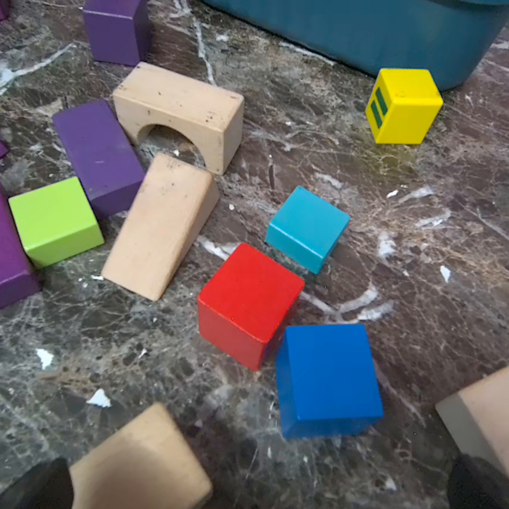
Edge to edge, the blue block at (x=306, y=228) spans 3 cm.
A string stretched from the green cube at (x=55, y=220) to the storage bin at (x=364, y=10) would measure 20 cm.
